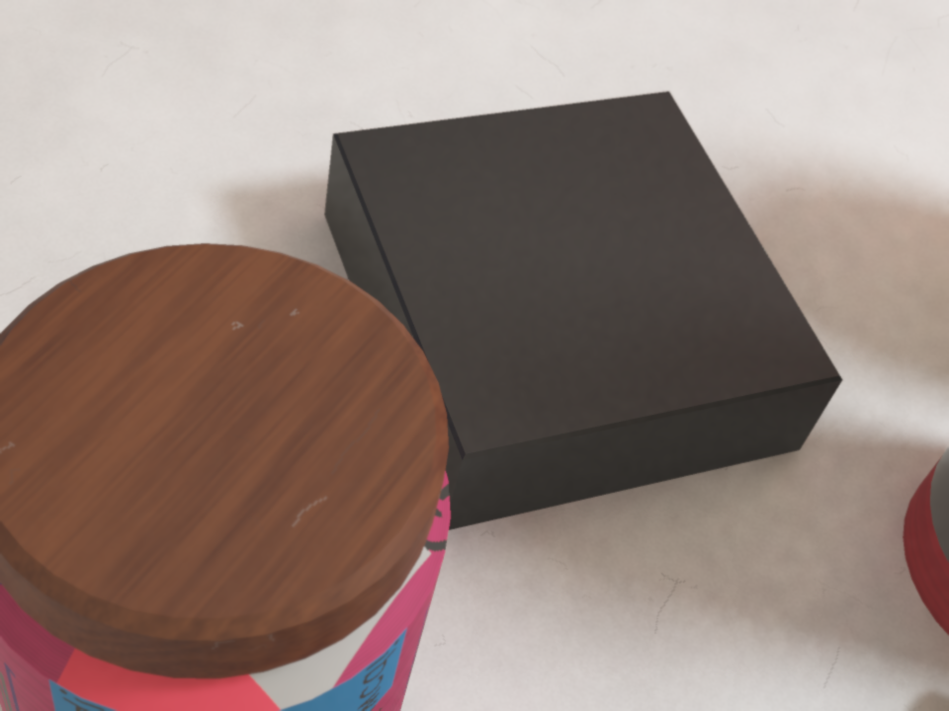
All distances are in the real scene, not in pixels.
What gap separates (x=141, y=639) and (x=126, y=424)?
3.0 centimetres

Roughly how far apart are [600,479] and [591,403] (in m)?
0.022

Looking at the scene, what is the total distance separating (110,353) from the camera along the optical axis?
18.9 cm

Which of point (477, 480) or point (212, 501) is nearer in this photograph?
point (212, 501)

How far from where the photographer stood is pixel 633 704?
0.900 feet

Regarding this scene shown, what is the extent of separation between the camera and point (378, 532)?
0.179m

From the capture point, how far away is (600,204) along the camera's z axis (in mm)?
317

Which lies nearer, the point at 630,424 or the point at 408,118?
the point at 630,424

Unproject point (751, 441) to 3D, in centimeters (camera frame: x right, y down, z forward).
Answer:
(6.1, 1.9, 30.6)

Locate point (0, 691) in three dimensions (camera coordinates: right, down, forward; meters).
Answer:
(-0.072, 0.051, 0.210)

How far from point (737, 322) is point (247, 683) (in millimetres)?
157

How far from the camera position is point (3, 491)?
0.570 ft

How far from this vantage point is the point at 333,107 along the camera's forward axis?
0.365m

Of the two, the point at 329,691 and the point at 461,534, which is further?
the point at 461,534

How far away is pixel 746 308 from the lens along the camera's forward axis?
0.304 m

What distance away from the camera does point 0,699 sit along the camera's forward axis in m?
0.216

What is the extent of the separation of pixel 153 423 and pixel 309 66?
0.209m
